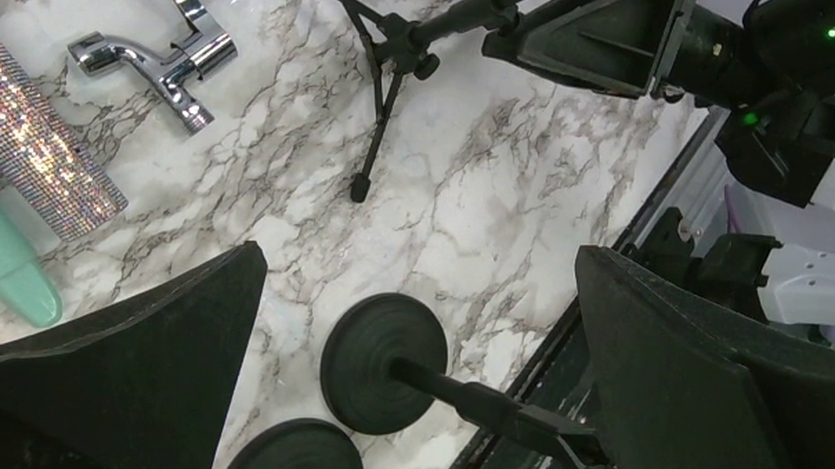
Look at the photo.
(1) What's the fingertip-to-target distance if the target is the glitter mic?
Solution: 0.246 m.
